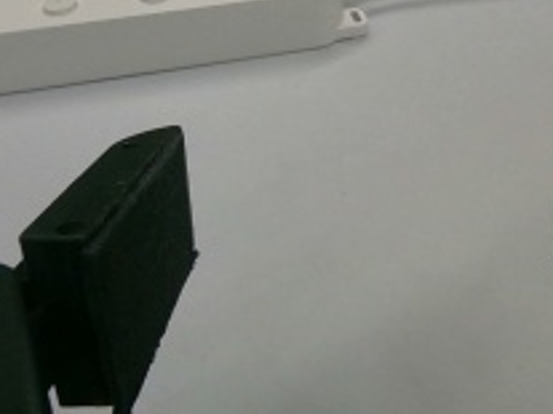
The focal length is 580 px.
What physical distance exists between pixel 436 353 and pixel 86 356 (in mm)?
124

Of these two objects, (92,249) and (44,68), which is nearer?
(92,249)

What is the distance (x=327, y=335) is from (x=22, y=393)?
133 millimetres

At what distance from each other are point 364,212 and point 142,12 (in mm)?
136

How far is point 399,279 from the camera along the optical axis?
196mm

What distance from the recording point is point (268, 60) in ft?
0.940

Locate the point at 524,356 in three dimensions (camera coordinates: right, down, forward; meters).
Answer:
(0.077, 0.047, 0.174)

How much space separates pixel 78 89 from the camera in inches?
11.07

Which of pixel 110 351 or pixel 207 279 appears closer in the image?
pixel 110 351

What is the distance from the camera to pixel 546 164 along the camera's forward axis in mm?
226

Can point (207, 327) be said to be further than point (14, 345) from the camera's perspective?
Yes

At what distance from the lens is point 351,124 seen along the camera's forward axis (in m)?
0.251

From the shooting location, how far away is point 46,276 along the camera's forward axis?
3.08 inches

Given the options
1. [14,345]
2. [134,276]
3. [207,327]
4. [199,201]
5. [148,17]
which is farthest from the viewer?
[148,17]

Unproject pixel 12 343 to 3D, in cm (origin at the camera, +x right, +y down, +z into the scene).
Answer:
(-2.9, 1.5, 6.8)

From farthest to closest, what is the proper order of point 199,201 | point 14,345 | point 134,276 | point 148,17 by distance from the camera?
point 148,17 → point 199,201 → point 134,276 → point 14,345

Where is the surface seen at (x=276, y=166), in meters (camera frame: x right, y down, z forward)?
(0.001, -0.016, 0.237)

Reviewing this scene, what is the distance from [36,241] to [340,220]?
149 mm

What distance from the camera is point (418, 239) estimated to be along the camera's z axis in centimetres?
20.7

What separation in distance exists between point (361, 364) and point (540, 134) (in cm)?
13.2

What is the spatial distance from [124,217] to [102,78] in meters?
0.214

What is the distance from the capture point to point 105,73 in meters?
0.278

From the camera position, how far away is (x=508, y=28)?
292mm
